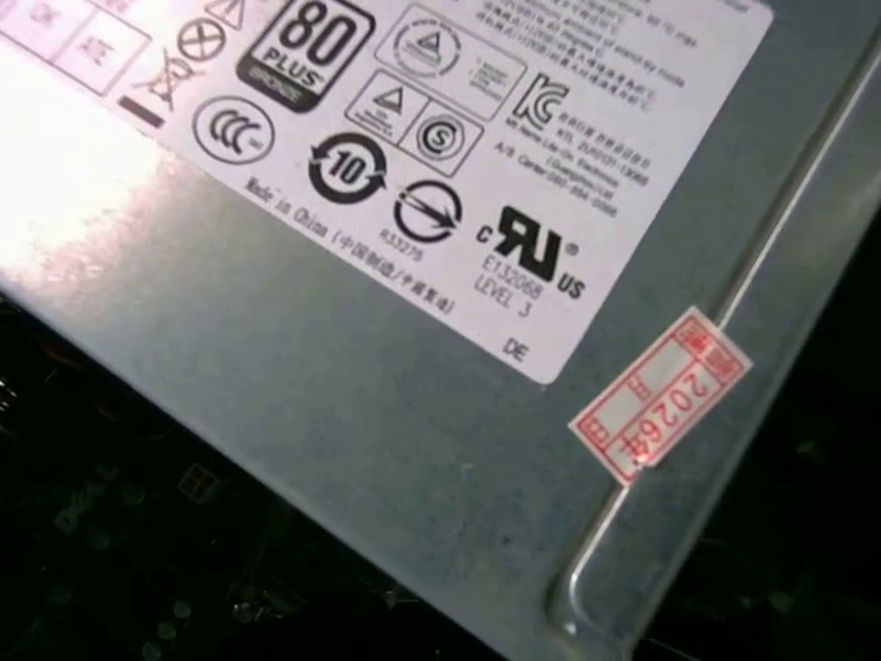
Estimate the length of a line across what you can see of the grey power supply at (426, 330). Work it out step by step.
True size ≈ 6.4 cm
Edges: (57, 330), (810, 330)
Apparent size = 810 - 57 = 753 px
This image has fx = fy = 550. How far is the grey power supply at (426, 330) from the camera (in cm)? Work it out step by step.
Distance from the camera = focal length × true size / apparent size = 550 × 6.4 / 753 = 4.7 cm
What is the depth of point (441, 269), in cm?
4.7
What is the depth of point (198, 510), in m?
0.176
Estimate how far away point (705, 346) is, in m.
0.046
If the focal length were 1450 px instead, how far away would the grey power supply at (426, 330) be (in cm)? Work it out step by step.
Distance from the camera = focal length × true size / apparent size = 1450 × 6.4 / 753 = 12.3 cm
